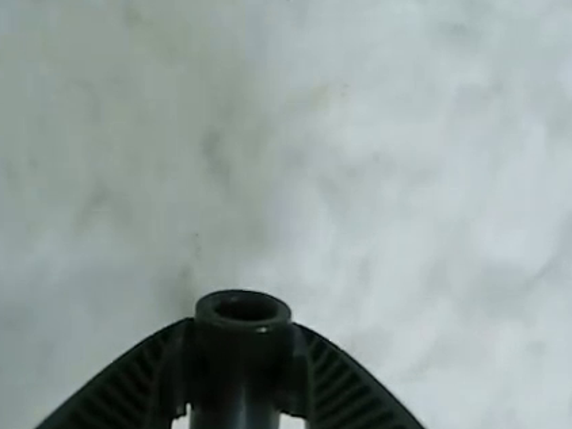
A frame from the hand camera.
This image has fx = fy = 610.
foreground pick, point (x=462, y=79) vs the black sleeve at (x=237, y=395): The black sleeve at (x=237, y=395).
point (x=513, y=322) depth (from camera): 14.5cm.
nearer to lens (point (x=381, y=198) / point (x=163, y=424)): Point (x=163, y=424).
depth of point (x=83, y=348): 13.7cm.
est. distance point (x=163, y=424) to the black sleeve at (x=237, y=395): 1.5cm.
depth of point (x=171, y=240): 13.6cm.
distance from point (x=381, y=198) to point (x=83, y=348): 7.6cm.
